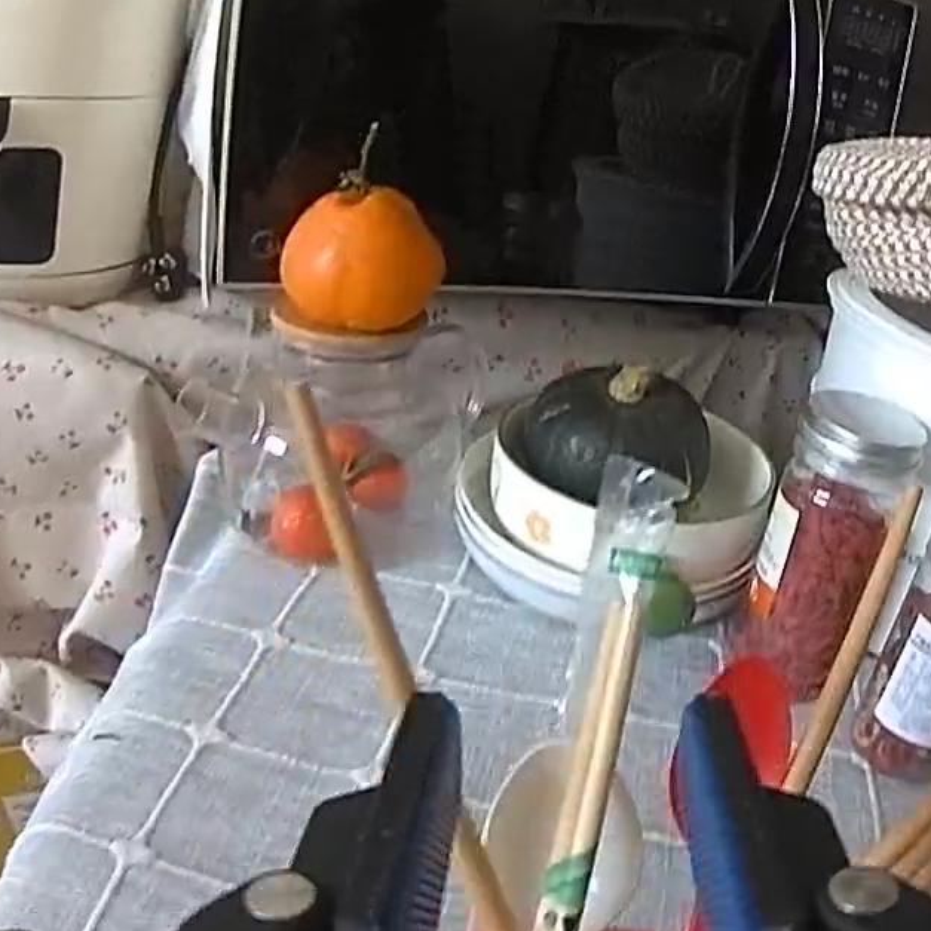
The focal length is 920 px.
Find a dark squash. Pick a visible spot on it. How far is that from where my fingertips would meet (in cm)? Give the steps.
Where the fingertips would meet: at (565, 731), depth ≈ 13.1 cm
Dark squash: at (603, 413), depth ≈ 46.0 cm
Forward = object depth - fingertip depth = 46.0 - 13.1 = 32.9 cm
Right of the fingertips ≈ 1.8 cm
Down from the fingertips ≈ -7.5 cm
Total distance = √(forward² + right² + down²) = √(32.9² + 1.8² + (-7.5)²) = 33.8 cm
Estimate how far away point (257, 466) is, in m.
0.461
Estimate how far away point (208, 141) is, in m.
0.468
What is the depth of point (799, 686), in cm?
43.6
